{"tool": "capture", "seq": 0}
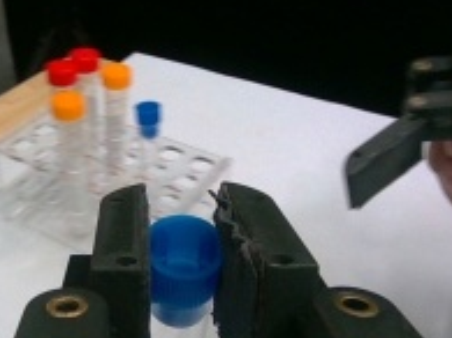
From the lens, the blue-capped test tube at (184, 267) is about 0.097 m away.
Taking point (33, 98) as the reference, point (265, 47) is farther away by 0.509 m.
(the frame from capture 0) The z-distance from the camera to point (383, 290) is 0.372 m.
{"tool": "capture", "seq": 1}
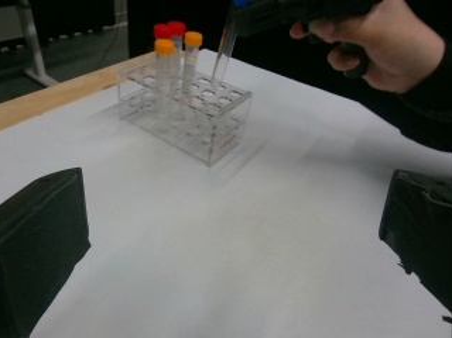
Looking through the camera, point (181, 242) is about 0.281 m away.
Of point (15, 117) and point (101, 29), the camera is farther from point (101, 29).
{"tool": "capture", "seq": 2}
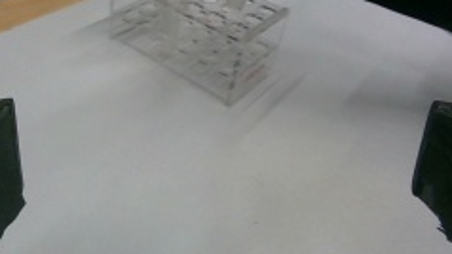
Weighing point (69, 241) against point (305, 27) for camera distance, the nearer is point (69, 241).
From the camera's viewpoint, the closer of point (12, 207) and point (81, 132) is point (12, 207).
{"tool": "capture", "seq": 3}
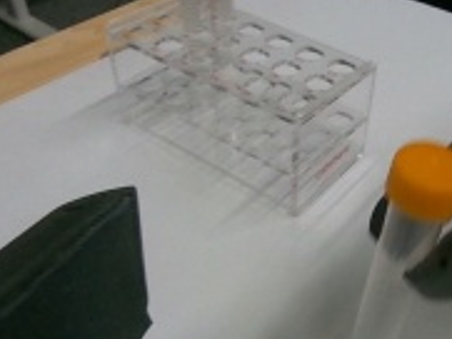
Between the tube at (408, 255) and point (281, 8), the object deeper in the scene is point (281, 8).
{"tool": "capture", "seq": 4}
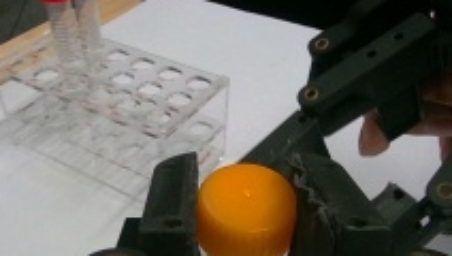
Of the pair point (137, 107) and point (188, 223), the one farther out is point (137, 107).
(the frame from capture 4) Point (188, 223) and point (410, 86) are 0.134 m apart.
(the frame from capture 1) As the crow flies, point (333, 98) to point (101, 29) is 2.381 m.
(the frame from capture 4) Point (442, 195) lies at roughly 0.129 m from the camera.
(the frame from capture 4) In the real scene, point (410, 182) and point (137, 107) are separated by 0.211 m, point to point.
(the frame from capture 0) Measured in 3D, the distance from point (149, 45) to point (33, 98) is 0.770 m.
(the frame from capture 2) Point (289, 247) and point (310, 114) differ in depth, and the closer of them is point (289, 247).
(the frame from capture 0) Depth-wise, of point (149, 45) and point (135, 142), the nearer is point (135, 142).
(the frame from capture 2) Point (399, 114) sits 0.415 m from the camera.
